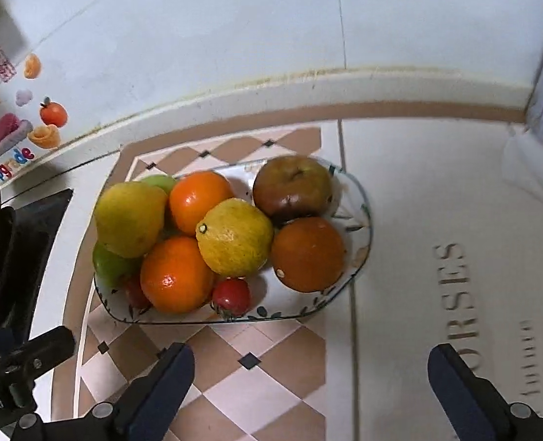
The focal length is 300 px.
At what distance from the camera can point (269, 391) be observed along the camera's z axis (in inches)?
8.06

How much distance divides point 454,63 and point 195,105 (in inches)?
13.22

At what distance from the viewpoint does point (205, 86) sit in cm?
36.9

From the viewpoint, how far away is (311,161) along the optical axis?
0.766ft

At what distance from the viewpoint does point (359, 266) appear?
0.694ft

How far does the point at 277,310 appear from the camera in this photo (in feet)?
0.70

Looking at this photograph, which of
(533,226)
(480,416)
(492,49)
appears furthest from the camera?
(492,49)

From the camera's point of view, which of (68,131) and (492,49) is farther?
(68,131)

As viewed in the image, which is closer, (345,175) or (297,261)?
(297,261)

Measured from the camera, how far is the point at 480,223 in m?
0.23

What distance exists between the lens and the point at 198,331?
0.25 m

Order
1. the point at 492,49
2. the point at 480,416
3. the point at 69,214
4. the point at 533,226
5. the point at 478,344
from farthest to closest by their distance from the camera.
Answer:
the point at 69,214 → the point at 492,49 → the point at 533,226 → the point at 478,344 → the point at 480,416

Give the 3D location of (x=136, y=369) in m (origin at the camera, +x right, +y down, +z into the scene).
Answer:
(-0.131, 0.133, 0.240)

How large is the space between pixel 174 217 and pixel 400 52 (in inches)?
12.10

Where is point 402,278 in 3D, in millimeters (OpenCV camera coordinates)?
(106, 45, 226)

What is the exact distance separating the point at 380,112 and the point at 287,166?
7.27 inches

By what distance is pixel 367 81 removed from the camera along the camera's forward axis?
0.33 meters

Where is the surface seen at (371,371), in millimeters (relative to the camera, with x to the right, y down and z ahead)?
(72, 110, 194)

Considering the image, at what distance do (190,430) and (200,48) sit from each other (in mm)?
395

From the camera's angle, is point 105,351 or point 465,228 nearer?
point 465,228

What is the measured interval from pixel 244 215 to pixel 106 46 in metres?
0.31

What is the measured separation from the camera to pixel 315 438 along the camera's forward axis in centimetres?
17.6

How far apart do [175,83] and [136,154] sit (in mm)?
123
